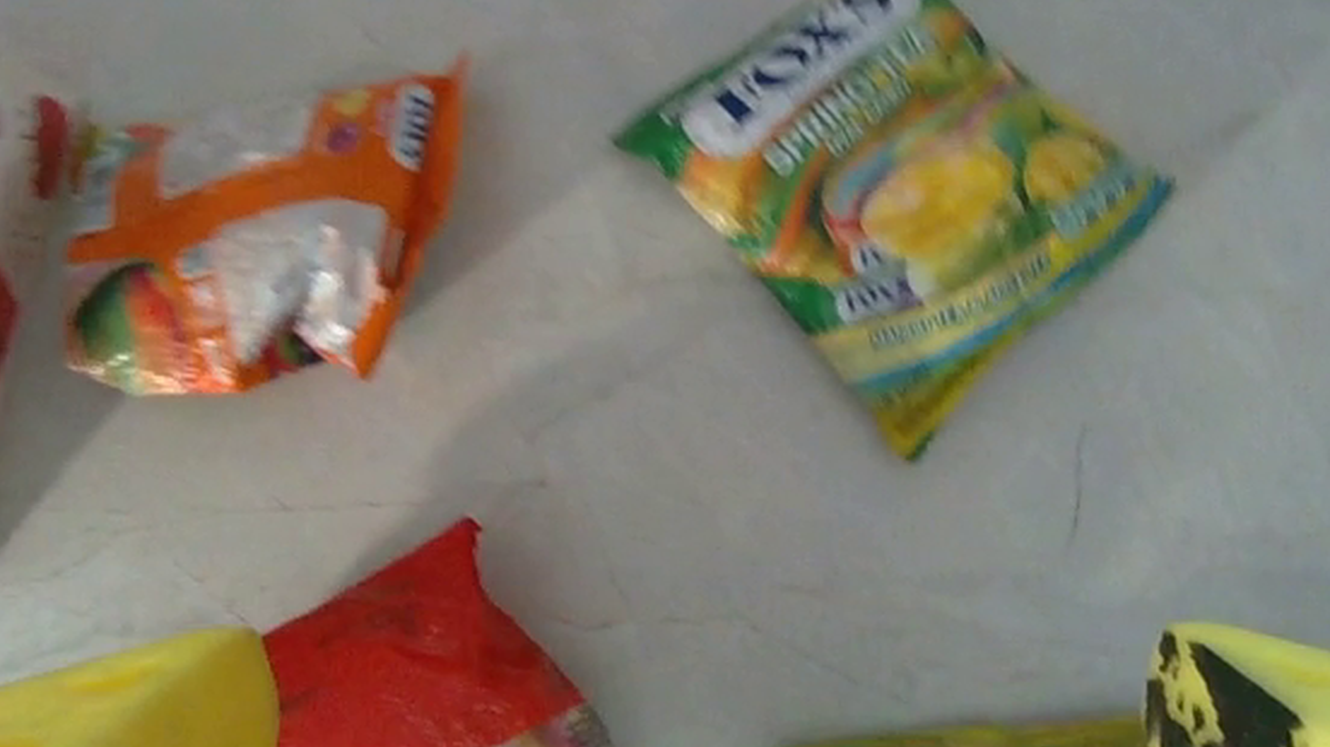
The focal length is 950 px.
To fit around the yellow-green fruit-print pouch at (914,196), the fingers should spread 142 mm.
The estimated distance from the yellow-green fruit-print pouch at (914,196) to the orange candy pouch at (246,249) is 223 mm.
